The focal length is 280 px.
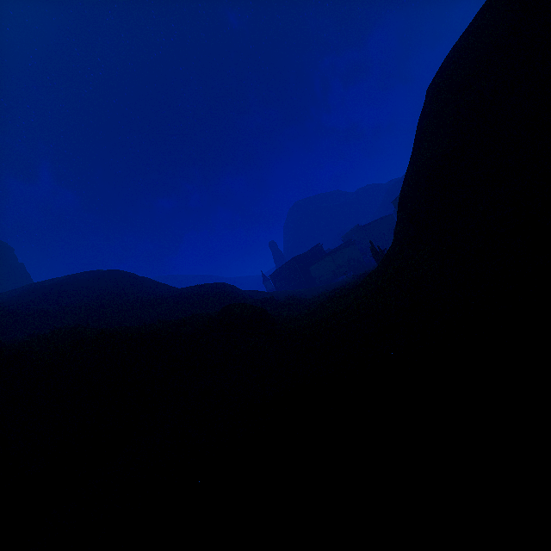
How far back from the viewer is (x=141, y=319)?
32000mm

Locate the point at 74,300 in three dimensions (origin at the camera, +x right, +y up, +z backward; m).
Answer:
(-29.03, -3.67, -39.78)

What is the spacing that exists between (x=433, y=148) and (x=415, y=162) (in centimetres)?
173

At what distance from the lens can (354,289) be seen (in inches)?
846

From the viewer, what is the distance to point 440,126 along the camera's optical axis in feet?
50.6

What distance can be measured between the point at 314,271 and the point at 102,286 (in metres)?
49.7

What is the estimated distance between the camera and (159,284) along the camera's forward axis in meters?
51.6

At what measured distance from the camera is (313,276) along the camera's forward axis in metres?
76.4

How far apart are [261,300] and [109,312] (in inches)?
745

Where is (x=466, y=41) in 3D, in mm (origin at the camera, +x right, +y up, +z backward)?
(10832, 13277, -15648)

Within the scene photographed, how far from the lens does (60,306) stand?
117 feet

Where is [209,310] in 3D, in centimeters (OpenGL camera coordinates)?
(-836, -443, -3497)

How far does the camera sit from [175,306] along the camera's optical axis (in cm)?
3625

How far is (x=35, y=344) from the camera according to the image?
54.0 ft

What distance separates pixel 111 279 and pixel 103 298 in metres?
10.6

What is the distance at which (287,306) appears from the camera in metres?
33.3
